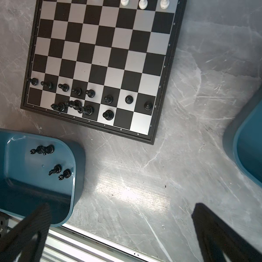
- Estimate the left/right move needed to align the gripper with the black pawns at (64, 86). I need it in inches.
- Left by 4.6 inches
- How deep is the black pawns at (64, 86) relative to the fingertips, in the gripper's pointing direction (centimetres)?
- About 25.0 centimetres
